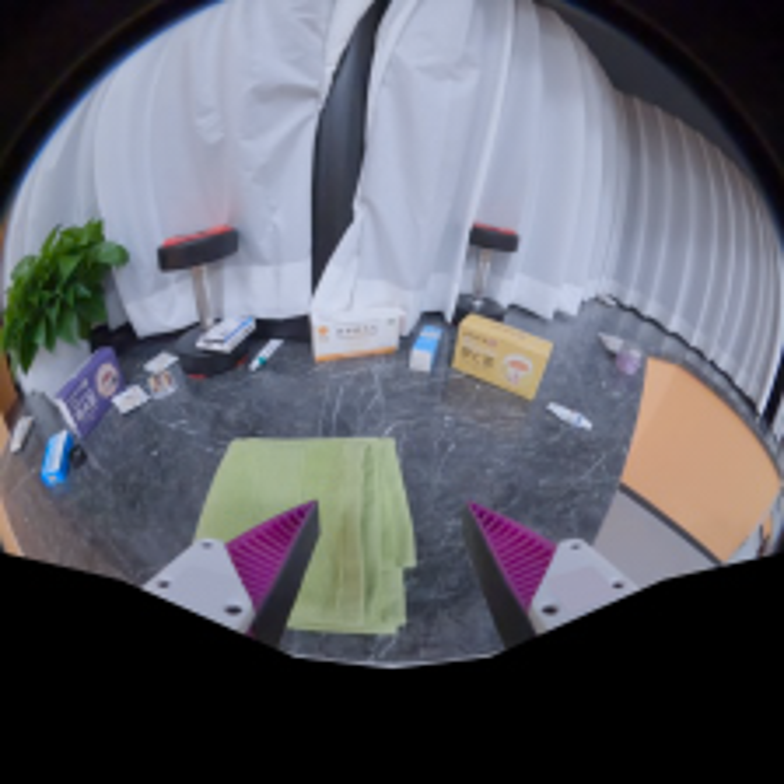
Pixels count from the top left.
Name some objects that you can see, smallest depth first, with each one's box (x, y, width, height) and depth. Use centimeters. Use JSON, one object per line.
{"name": "green towel", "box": [196, 438, 220, 196], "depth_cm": 26.4}
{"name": "blue and white box", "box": [196, 315, 60, 39], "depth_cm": 48.0}
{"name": "white tube", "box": [546, 402, 46, 28], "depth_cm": 49.7}
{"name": "yellow box", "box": [452, 315, 101, 84], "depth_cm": 52.4}
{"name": "blue and white box", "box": [410, 326, 34, 45], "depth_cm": 56.1}
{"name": "white and orange box", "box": [312, 308, 90, 56], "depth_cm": 59.0}
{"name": "small purple cup", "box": [616, 346, 28, 28], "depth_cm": 65.7}

